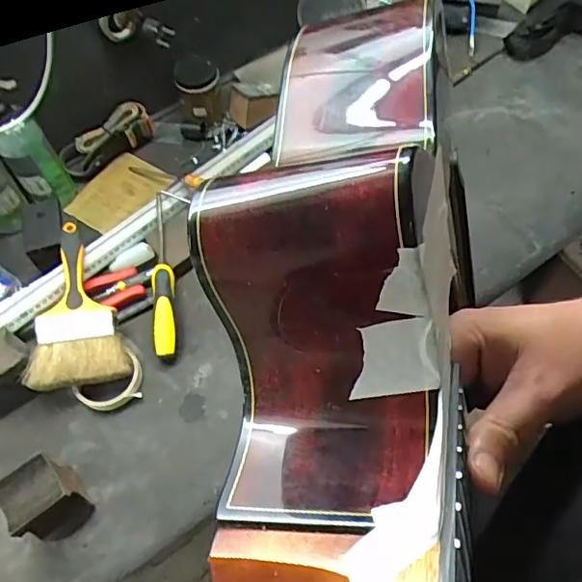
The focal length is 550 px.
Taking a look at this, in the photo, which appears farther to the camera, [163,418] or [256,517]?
[163,418]

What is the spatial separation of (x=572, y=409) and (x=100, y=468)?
0.56 m

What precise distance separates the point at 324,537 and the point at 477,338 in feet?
0.43

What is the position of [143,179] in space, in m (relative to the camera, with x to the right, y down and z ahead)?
(-0.237, -0.179, 0.890)

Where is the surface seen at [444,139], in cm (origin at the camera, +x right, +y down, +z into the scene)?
(24.7, -24.4, 89.2)

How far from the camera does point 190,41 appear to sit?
2.944 feet

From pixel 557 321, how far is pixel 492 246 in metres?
0.51

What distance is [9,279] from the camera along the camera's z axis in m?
0.78

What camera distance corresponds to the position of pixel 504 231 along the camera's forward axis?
2.667 feet

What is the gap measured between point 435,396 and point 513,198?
698mm

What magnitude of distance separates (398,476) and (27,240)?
719 mm

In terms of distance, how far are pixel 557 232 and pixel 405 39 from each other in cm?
52.2

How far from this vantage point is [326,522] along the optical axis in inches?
8.57

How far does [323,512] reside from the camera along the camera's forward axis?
0.728 ft

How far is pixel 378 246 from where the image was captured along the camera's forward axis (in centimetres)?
21.0

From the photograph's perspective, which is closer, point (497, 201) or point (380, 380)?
point (380, 380)

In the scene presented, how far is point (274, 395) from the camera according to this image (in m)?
0.27

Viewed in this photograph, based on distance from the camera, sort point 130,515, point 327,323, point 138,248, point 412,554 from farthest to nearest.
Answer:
1. point 138,248
2. point 130,515
3. point 327,323
4. point 412,554

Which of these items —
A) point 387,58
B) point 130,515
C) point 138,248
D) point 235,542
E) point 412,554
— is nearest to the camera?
point 412,554

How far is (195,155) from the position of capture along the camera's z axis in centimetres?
91.5

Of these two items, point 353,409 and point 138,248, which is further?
point 138,248

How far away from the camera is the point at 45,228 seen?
796 millimetres

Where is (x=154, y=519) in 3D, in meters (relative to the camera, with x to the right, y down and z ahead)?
(-0.157, 0.264, 0.640)
